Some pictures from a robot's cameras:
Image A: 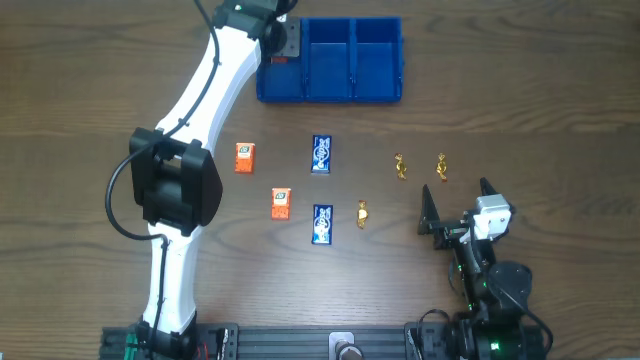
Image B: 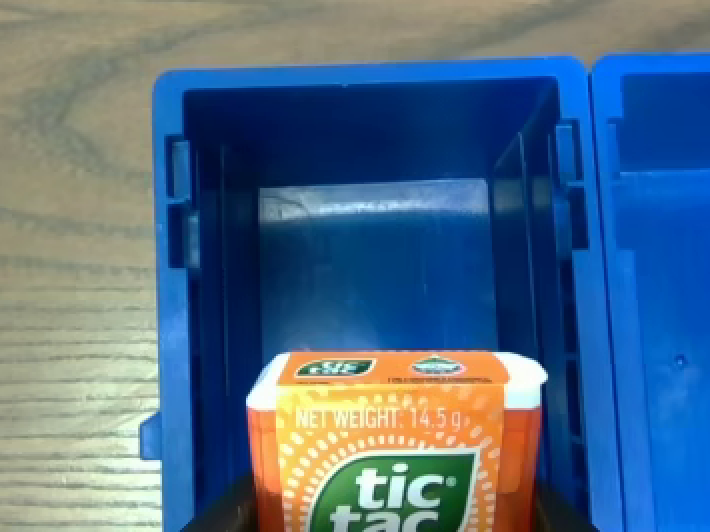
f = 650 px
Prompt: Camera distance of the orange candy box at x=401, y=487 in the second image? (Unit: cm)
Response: Its depth is about 7.8 cm.

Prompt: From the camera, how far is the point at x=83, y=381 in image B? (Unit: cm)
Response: Its depth is about 22.0 cm.

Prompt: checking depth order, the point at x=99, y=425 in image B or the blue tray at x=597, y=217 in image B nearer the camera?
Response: The blue tray at x=597, y=217 in image B.

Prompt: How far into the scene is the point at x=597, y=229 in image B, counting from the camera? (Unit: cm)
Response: Maybe 13.8 cm.

